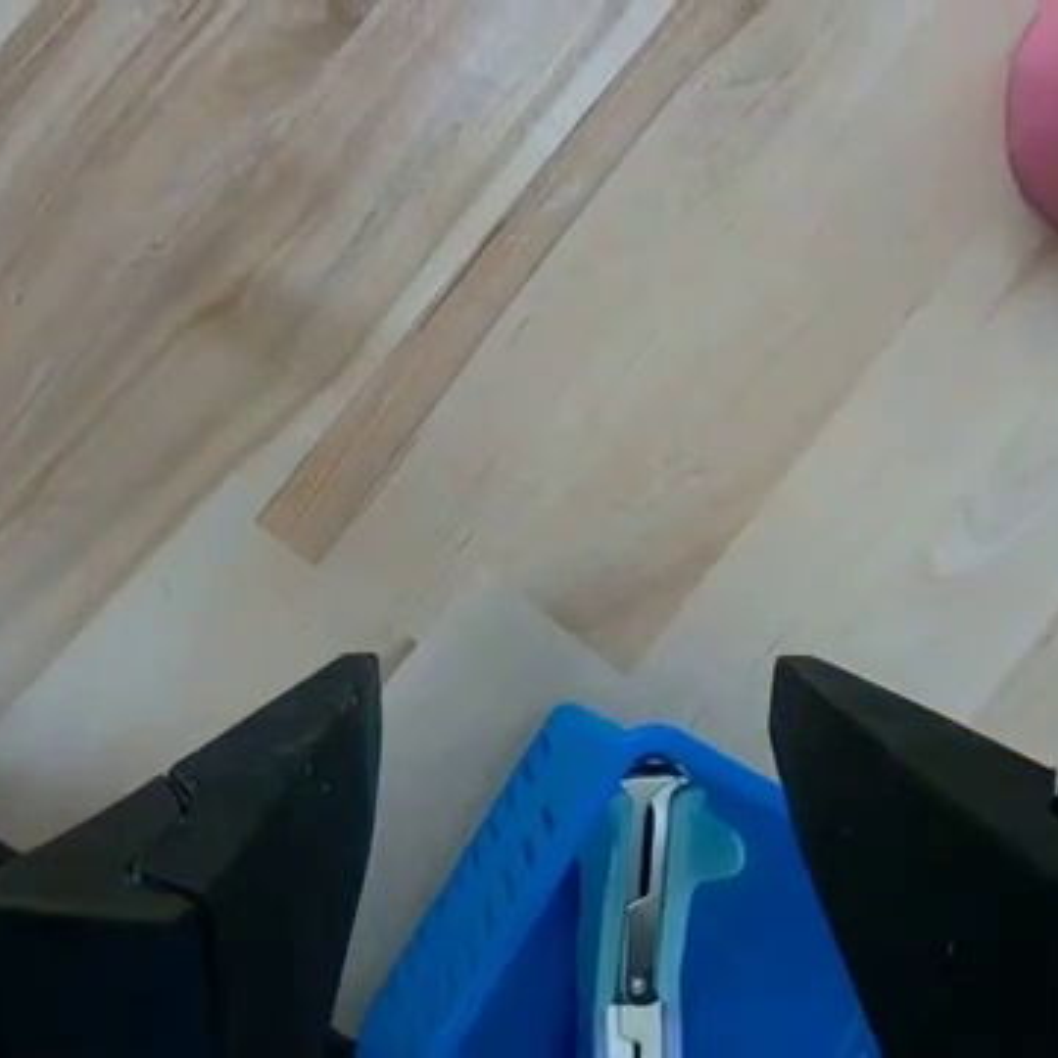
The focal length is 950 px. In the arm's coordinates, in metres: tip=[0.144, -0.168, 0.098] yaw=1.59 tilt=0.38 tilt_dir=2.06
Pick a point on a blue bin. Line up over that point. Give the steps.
Blue bin: at (542, 886)
Spot straight below the gripper: (377, 547)
Error right in the image ≈ 0.016 m
Error up in the image ≈ -0.052 m
Image right, in the arm's axes = (cos(yaw), sin(yaw)) = (cos(1.59), sin(1.59)) = (-0.019, 1.000)
Image up, in the arm's axes = (-sin(yaw), cos(yaw)) = (-1.000, -0.019)
Move = error right · image right + error up · image up = 0.016 · (-0.019, 1.000) + (-0.052) · (-1.000, -0.019) = (0.052, 0.017) m
New position = tip + move = (0.144, -0.168) + (0.052, 0.017) = (0.196, -0.151) m
Distance to move = √(0.052² + 0.017²) = 0.055 m
Lined up already (within 0.02 m)? 0.055 ≥ 0.02, so no
